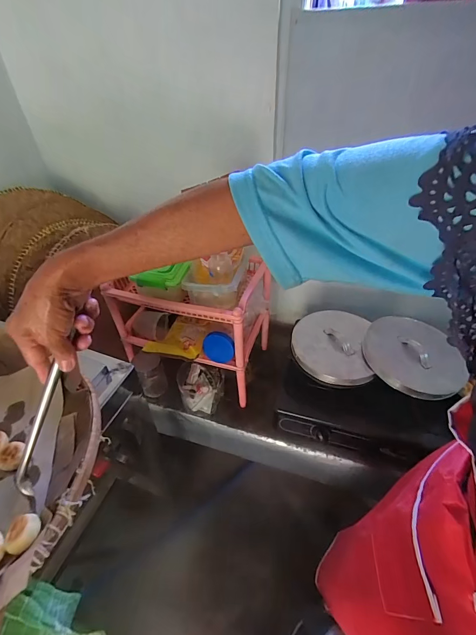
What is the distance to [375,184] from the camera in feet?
0.79

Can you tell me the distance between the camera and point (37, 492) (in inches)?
17.84

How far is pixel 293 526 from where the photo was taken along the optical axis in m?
1.12

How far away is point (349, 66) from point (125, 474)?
1327 millimetres

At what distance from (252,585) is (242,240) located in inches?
45.92

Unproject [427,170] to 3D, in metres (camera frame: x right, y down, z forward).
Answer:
(0.127, -0.099, 0.219)

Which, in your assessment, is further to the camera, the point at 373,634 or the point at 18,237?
the point at 18,237

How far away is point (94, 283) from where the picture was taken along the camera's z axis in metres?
0.32

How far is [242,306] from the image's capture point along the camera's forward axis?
0.75 metres

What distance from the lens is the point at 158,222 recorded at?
29.3cm

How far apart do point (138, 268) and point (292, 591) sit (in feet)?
3.80

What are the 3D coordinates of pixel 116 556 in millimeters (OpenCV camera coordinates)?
(-392, 774, 1052)

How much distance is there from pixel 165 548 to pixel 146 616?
0.17 meters

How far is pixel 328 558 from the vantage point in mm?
699

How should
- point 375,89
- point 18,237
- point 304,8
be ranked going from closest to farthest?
point 304,8 < point 375,89 < point 18,237

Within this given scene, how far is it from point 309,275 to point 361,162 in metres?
0.11

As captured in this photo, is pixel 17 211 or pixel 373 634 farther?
pixel 17 211

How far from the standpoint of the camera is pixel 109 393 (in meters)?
0.63

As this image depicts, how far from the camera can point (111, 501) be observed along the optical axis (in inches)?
46.09

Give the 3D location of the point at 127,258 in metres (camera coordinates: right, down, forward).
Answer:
(-0.105, -0.056, 0.309)

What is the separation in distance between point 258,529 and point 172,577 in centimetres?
30.7

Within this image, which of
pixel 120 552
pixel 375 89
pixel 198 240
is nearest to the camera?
pixel 198 240
